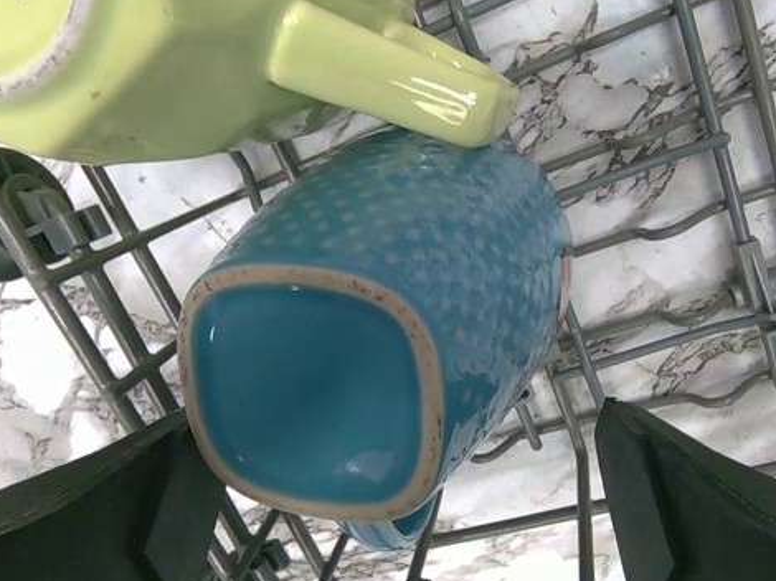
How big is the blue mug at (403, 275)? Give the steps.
Actual span ≈ 9.8 cm
Edges: (245, 494), (499, 144)
Span in the image = √((499 − 245)² + (494 − 144)²) = 432 px
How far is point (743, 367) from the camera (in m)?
0.22
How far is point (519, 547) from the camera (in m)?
0.27
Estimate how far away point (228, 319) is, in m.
0.11
